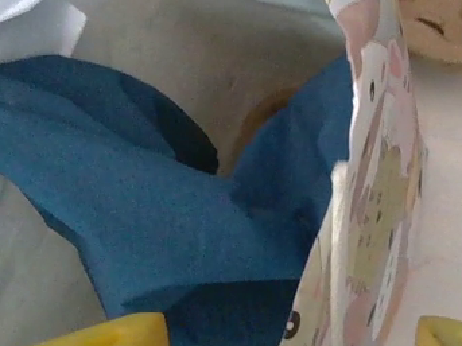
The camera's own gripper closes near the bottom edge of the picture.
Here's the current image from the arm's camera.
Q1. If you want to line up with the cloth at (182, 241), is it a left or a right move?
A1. left

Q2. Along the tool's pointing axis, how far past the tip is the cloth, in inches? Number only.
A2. 1.9

